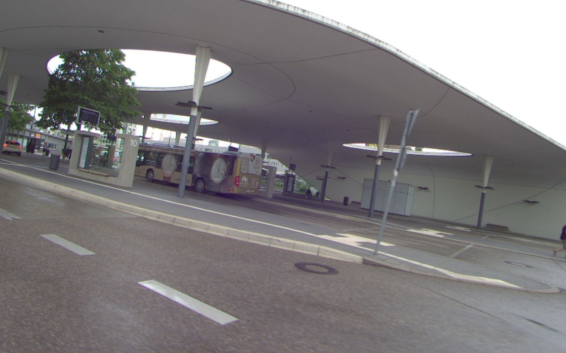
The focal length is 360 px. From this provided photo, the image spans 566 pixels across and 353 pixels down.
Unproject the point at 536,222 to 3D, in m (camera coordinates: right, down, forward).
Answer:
(26.84, 4.70, 38.43)

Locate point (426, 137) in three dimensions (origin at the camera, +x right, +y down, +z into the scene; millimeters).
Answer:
(11355, -3002, 28637)

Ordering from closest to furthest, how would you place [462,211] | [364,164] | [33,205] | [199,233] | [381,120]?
1. [199,233]
2. [33,205]
3. [381,120]
4. [462,211]
5. [364,164]

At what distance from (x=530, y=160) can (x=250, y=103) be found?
24.4m

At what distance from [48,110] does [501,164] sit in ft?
126

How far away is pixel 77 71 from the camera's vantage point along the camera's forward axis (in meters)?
24.5

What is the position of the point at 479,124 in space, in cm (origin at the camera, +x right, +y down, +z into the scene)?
(1267, -323, 2340)

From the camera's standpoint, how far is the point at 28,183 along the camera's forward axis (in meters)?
14.0

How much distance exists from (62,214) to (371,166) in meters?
43.8

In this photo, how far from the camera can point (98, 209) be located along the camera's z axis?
1047cm

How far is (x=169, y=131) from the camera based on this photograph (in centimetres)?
5332

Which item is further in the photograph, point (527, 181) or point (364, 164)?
point (364, 164)

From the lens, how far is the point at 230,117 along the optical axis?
3394cm

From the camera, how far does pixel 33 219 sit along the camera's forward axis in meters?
7.57

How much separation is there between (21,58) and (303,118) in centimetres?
2129

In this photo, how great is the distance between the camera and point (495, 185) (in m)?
40.6

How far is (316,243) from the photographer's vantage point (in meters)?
8.85

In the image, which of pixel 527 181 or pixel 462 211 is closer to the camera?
pixel 527 181

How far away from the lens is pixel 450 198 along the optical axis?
1700 inches

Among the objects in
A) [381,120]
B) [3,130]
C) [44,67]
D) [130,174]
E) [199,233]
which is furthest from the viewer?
[3,130]

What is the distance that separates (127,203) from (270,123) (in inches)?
917

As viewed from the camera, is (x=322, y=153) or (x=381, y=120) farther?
(x=322, y=153)

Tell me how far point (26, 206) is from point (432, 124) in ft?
76.0
